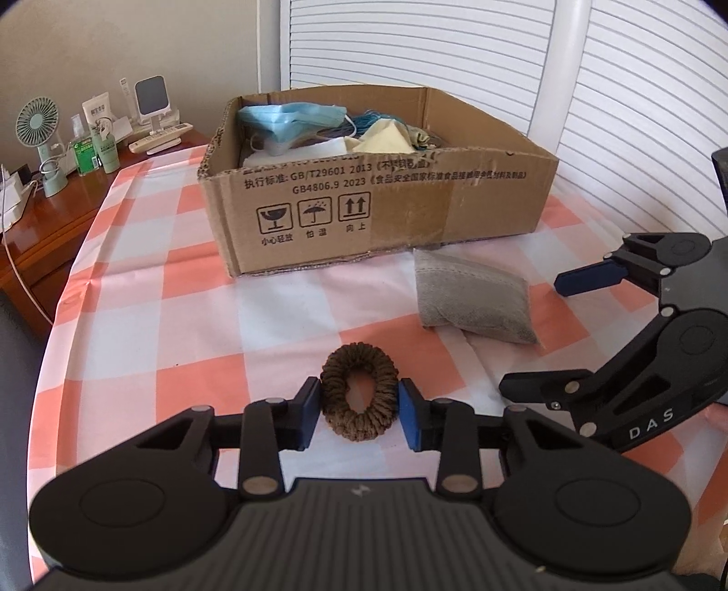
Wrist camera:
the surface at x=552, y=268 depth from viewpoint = 24 centimetres.
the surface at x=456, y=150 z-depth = 19 centimetres.
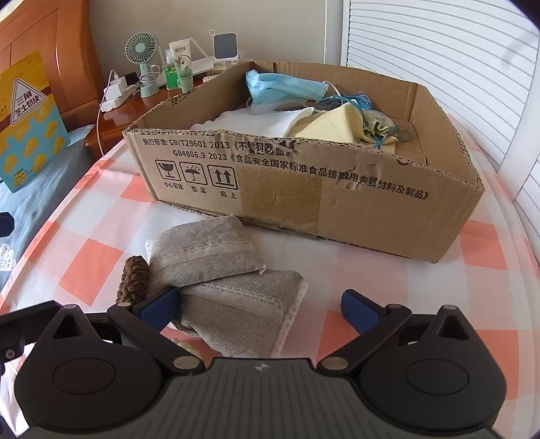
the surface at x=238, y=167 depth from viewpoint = 16 centimetres.
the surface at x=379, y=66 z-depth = 55 centimetres.
